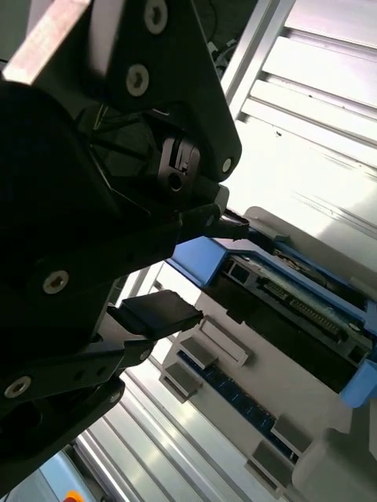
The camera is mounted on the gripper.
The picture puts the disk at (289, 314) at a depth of 12.8 centimeters.
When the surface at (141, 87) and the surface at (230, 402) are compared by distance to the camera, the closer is the surface at (141, 87).
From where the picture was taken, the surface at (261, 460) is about 26.8 centimeters away.
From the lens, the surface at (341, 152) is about 25.8 centimeters away.
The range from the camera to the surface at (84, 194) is 7.0 centimeters.
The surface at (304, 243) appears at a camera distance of 27.3 centimeters.
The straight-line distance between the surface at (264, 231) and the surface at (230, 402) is 15.3 centimeters.
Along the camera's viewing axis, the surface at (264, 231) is 26.4 centimeters out.
